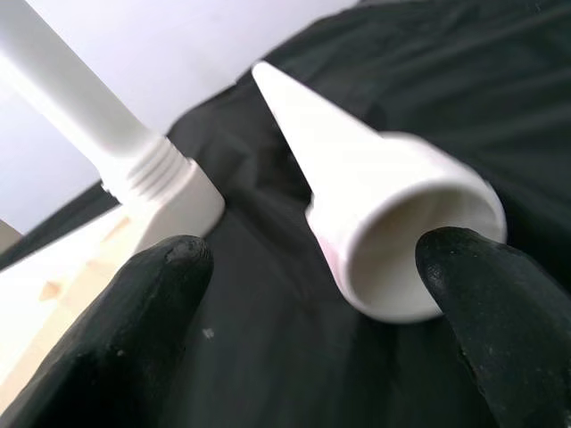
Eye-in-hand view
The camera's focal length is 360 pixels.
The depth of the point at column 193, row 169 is 221 millimetres.
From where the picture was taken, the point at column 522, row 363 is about 63 millimetres away.
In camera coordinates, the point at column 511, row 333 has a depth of 66 millimetres.
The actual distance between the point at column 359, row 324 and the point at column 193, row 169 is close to 142 millimetres.
